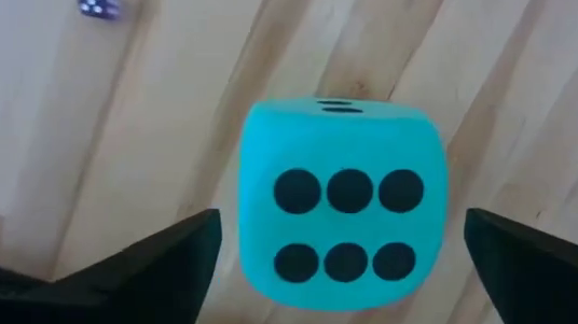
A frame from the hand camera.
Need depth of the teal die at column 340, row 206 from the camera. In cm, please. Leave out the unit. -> 12.6
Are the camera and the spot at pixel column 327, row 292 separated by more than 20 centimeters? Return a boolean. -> false
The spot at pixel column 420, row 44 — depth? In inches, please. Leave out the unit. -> 7.4
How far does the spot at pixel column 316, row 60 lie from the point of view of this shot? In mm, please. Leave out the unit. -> 189
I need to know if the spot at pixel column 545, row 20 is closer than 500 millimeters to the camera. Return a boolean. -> true
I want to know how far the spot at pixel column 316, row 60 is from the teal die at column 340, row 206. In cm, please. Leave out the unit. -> 9.5
